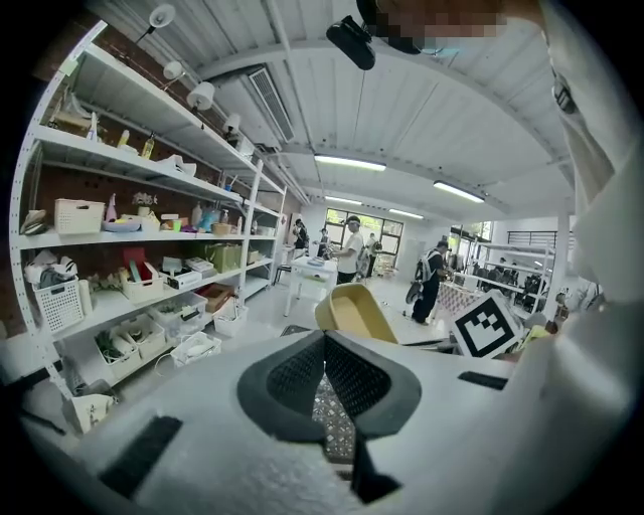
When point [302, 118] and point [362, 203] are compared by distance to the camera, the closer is point [302, 118].
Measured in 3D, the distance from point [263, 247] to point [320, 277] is 5 feet.
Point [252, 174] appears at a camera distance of 6 feet.
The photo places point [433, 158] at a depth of 7 feet.
